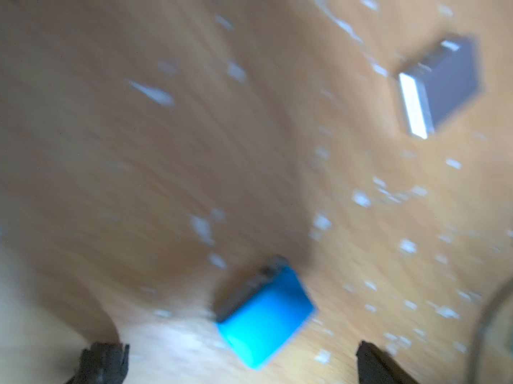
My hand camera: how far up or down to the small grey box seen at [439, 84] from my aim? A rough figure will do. Up 89 millimeters
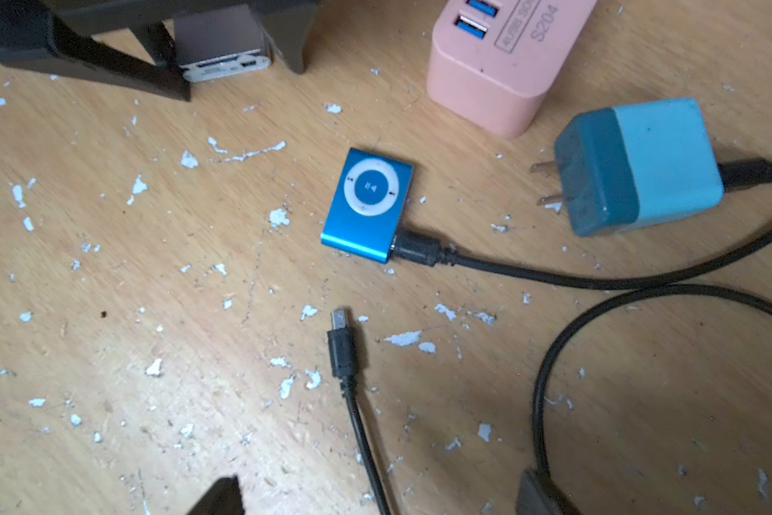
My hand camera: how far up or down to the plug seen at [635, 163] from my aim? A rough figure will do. Up 53 millimeters
